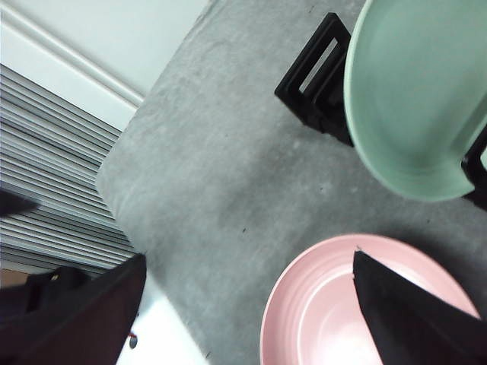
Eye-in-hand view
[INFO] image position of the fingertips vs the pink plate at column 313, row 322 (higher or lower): Higher.
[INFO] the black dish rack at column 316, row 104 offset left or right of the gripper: 7.5 centimeters right.
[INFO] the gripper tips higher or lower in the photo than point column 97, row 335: Higher.
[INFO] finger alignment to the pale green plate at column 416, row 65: 13.2 centimeters right; 5.9 centimeters up.
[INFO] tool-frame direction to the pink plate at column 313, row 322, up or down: Down.
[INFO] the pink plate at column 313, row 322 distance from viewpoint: 35.3 centimeters.
